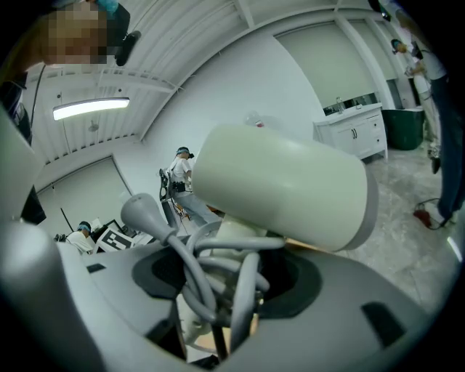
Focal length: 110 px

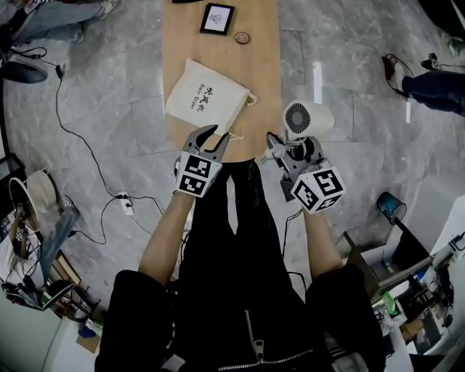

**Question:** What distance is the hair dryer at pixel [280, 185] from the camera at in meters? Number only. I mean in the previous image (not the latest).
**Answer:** 0.06

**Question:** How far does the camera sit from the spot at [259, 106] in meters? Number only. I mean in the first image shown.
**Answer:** 1.48

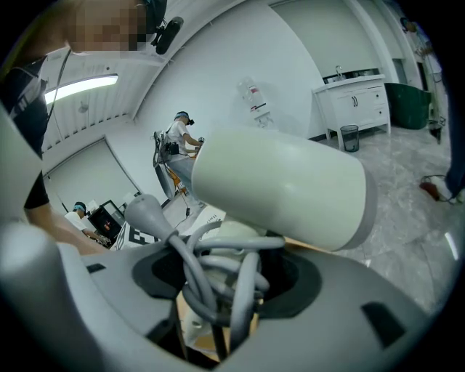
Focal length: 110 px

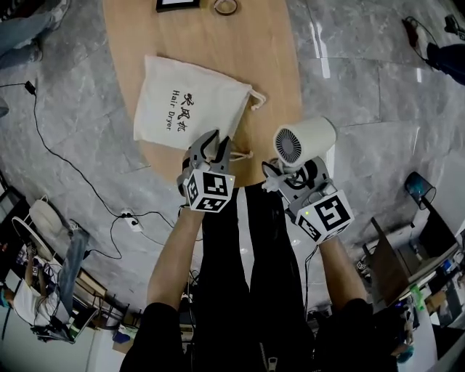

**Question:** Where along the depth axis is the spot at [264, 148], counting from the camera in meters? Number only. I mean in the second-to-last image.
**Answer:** 0.06

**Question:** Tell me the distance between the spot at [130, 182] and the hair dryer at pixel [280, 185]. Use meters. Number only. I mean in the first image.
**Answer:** 3.32

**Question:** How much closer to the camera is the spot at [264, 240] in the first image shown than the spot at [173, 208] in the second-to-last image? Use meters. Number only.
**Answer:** 2.36

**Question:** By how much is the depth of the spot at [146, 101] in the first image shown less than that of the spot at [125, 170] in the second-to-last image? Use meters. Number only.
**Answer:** 0.50

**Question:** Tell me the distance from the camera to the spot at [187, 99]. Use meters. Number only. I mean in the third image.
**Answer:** 1.69

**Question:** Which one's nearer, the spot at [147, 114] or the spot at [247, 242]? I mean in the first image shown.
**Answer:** spot at [247, 242]

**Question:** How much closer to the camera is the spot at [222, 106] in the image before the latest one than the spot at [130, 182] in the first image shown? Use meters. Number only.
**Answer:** 0.63

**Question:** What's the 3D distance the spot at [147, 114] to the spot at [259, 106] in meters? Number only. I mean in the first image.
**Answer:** 2.56

